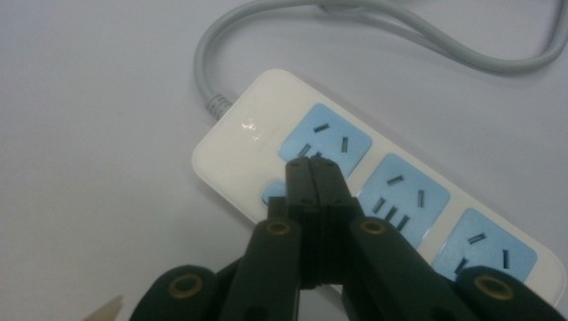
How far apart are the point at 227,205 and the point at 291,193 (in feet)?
0.28

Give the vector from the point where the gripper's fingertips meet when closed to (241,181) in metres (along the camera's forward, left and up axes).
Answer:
(0.025, 0.028, -0.003)

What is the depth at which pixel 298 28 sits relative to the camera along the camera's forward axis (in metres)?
0.19

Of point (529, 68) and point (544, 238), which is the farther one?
point (529, 68)

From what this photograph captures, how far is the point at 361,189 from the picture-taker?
0.439 ft

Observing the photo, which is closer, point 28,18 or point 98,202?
point 98,202

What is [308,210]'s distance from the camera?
0.08 m

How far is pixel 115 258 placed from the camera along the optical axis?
159 mm

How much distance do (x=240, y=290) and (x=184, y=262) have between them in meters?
0.12

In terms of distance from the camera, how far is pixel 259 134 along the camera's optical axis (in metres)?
0.14

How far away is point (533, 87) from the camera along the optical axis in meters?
0.17

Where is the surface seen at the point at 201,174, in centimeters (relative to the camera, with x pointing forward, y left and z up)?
(13.9, 3.9, -0.7)

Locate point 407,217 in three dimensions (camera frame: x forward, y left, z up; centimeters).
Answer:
(12.9, -5.5, -2.5)

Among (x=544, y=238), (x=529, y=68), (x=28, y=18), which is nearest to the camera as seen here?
(x=544, y=238)

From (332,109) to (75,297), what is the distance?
0.17 metres

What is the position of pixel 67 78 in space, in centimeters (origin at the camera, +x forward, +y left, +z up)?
(18.9, 14.2, 5.4)

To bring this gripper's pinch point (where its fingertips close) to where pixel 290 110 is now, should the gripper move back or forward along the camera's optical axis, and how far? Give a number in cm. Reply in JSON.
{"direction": "forward", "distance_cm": 3.4}

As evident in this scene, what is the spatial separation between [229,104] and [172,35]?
7.8 cm

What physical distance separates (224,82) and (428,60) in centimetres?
12.9

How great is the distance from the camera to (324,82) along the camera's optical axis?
182mm

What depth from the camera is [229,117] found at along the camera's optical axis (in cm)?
14.7

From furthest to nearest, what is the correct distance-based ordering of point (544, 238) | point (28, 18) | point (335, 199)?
point (28, 18) > point (544, 238) > point (335, 199)

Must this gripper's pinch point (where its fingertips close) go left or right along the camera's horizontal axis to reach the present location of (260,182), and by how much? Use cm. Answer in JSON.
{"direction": "left", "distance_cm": 2.0}

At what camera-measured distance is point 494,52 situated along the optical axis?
0.597ft

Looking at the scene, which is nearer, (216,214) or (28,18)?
(216,214)

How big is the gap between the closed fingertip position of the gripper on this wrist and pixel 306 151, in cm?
2.9

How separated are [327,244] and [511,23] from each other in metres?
0.20
